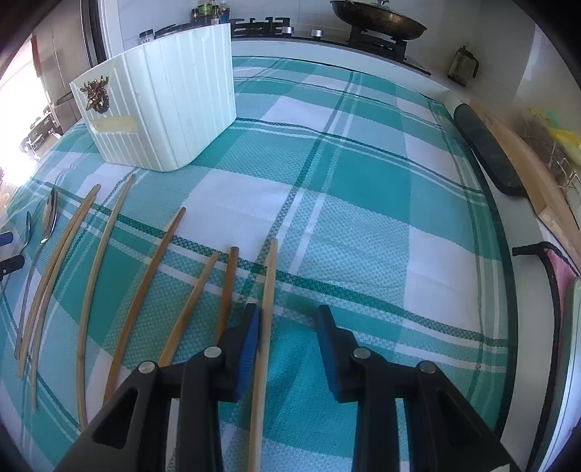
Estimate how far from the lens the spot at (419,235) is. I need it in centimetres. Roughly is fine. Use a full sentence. In this image, the depth of the spot at (419,235) is roughly 16 centimetres.
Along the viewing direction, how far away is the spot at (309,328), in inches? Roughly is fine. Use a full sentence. Along the camera's viewing axis, the spot at (309,328) is 5 inches out.
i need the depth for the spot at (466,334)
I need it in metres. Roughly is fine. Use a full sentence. From where the picture was taken, the spot at (466,334) is about 0.11 metres away.
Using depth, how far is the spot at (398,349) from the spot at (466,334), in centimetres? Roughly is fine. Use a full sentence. A straight line from the spot at (398,349) to the spot at (466,334) would be 6 centimetres long.
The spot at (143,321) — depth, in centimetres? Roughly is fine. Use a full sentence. The camera is separated from the spot at (143,321) by 12 centimetres.
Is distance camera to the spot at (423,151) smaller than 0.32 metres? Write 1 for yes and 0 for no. 1
